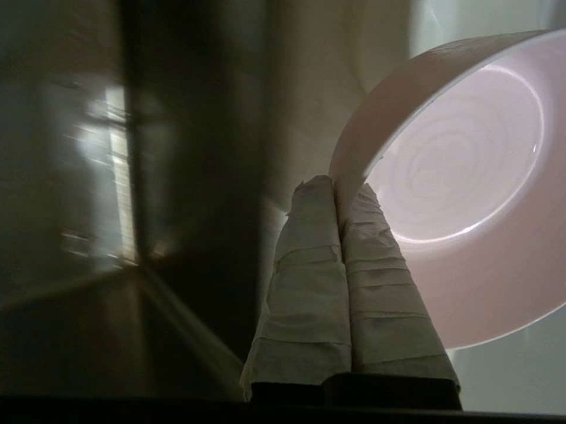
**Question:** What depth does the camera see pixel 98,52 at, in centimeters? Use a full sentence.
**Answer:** Measured from the camera, pixel 98,52 is 31.3 cm away.

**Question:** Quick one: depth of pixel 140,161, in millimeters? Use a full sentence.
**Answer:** Pixel 140,161 appears at a camera distance of 348 mm.

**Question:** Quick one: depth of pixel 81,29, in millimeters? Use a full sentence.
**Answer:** The depth of pixel 81,29 is 302 mm.

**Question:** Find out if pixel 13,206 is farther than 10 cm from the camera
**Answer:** Yep.

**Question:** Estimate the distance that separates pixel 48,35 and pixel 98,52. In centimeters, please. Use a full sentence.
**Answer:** The distance of pixel 48,35 from pixel 98,52 is about 3.5 cm.

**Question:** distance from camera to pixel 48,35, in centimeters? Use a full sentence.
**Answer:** Pixel 48,35 appears at a camera distance of 29.1 cm.

